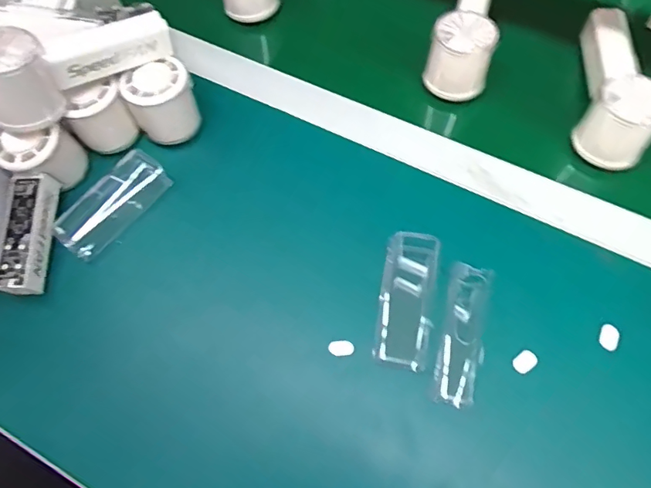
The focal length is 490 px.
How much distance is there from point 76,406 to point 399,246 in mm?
361

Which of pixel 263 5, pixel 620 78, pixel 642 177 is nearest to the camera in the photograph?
pixel 620 78

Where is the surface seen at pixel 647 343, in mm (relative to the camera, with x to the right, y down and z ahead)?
(244, 75, 368)

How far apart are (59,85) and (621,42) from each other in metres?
0.486

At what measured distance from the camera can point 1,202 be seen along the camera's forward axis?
1.313ft

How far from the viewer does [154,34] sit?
0.408m

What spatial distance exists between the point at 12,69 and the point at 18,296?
0.189m

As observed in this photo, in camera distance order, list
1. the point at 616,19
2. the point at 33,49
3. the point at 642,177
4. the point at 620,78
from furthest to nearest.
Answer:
1. the point at 642,177
2. the point at 616,19
3. the point at 620,78
4. the point at 33,49

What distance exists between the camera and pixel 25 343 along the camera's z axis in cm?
44.7

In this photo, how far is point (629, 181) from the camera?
940 mm

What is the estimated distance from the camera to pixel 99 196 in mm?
430

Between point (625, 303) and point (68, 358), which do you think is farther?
point (68, 358)

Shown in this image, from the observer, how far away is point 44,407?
476mm

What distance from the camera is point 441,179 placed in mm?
435

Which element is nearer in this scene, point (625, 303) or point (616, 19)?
point (625, 303)

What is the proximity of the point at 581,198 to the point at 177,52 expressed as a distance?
367 mm

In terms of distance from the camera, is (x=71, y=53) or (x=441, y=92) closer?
(x=71, y=53)

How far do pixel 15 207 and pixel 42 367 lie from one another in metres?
0.159

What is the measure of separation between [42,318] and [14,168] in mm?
135

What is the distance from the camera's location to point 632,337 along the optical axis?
36.9 centimetres

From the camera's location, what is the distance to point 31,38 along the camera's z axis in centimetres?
36.6

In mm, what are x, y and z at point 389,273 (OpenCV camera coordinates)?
(50, 23, 375)

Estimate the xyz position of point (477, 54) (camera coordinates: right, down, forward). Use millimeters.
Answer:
(133, -166, 424)
